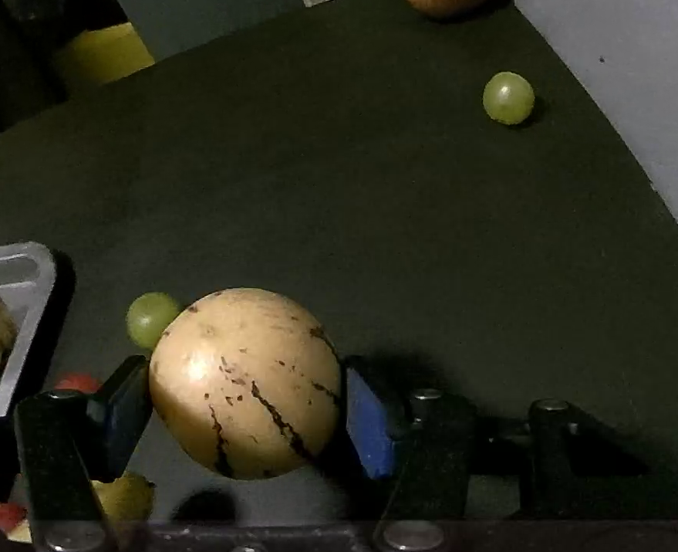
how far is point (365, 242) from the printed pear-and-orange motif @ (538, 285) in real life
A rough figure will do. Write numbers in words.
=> no printed pear-and-orange motif visible
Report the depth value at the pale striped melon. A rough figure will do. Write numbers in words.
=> five inches
